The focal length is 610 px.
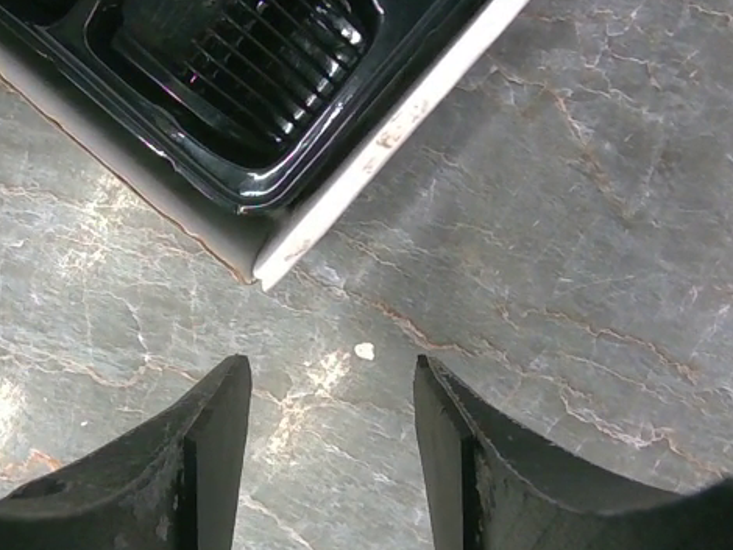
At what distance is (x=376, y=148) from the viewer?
0.452ft

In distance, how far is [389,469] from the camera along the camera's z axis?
0.23 metres

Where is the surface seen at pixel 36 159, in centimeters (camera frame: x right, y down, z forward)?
(-11.1, -3.9, 20.0)

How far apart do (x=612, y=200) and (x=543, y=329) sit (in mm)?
48

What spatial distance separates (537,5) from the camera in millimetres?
187

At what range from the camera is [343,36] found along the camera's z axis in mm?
145

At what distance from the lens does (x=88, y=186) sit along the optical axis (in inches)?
7.94

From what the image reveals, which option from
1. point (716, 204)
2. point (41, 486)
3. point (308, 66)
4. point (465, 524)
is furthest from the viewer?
point (716, 204)

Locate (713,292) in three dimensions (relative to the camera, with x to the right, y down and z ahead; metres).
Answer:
(0.116, 0.006, 0.208)

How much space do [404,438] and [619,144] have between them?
0.407ft

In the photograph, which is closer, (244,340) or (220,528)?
(220,528)

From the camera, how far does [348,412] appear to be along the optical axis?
221 millimetres

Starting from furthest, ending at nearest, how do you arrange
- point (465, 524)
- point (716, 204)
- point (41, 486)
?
1. point (716, 204)
2. point (465, 524)
3. point (41, 486)

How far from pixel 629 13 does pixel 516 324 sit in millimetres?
103

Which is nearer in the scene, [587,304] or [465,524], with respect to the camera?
[465,524]

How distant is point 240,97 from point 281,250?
0.04 m

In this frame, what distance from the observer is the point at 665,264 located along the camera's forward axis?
8.10 inches

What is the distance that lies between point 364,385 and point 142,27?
0.13 metres

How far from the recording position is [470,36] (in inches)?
5.20

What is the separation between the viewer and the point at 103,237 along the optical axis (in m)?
0.21

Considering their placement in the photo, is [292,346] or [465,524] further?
[292,346]

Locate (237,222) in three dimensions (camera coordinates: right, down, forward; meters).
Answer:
(-0.032, -0.013, 0.149)

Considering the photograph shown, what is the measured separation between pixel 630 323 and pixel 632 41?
3.57 inches
